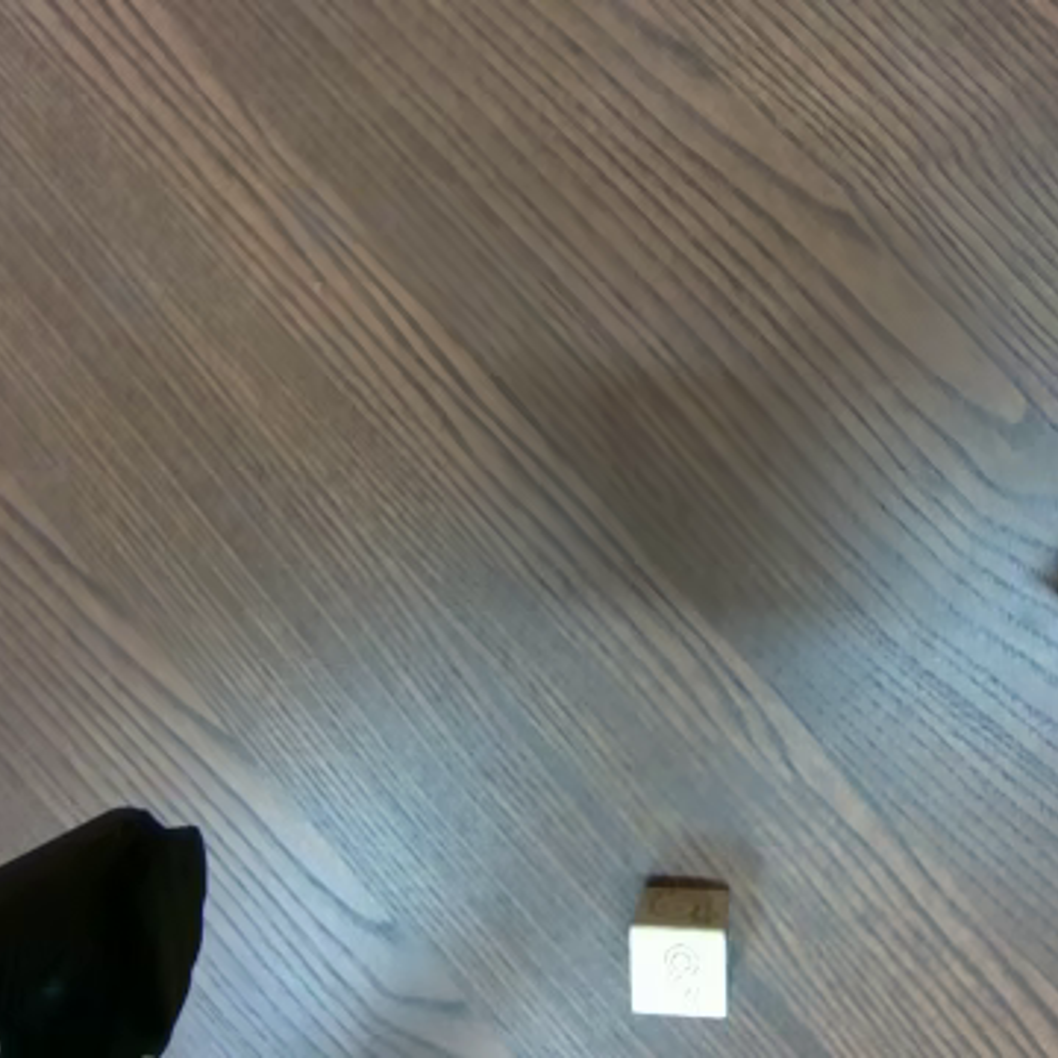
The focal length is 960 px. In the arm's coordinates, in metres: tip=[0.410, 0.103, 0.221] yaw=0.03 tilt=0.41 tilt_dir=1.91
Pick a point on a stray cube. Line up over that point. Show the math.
Stray cube: at (677, 936)
Where the gripper would land: (722, 590)
Error right in the picture ≈ -0.011 m
Error up in the picture ≈ -0.108 m
Picture right, in the arm's axes = (cos(yaw), sin(yaw)) = (cos(0.03), sin(0.03)) = (1.000, 0.030)
Picture up, in the arm's axes = (-sin(yaw), cos(yaw)) = (-0.030, 1.000)
Move = error right × picture right + error up × picture up = -0.011 × (1.000, 0.030) + (-0.108) × (-0.030, 1.000) = (-0.008, -0.108) m
Target = tip + move = (0.410, 0.103) + (-0.008, -0.108) = (0.402, -0.005) m
Distance to move = √((-0.008)² + (-0.108)²) = 0.108 m
Lined up already (within 0.02 m)? 0.108 ≥ 0.02, so no
